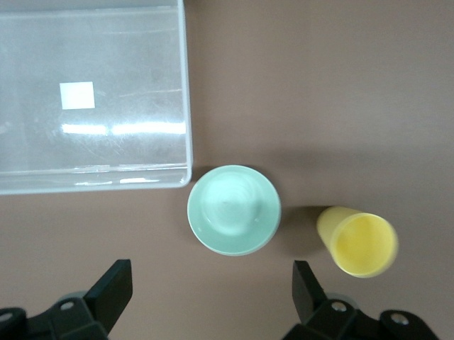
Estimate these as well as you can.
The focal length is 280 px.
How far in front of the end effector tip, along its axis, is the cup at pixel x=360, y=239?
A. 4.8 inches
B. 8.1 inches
B.
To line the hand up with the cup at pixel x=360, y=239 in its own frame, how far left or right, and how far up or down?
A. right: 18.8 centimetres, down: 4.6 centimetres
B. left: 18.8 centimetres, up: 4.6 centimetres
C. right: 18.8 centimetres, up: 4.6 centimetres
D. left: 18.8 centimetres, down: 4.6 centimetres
A.
